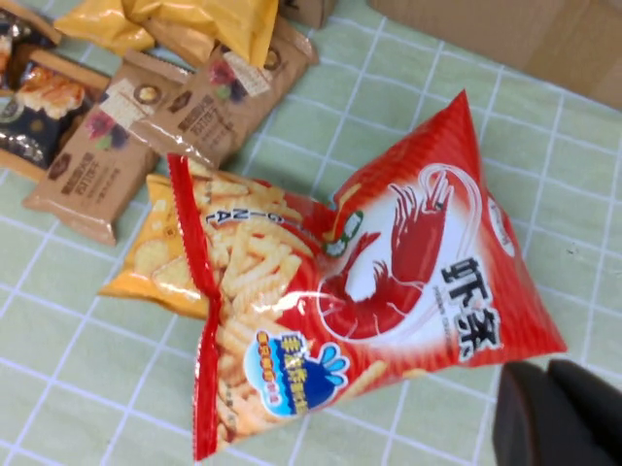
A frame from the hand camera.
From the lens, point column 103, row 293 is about 35.4 cm away.
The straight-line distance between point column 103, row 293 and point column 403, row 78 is 26.5 cm.
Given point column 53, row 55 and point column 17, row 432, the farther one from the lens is point column 53, row 55.
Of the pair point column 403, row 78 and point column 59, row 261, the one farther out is point column 403, row 78.
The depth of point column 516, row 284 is 33.3 cm.
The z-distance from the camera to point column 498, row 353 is 33.2 cm.
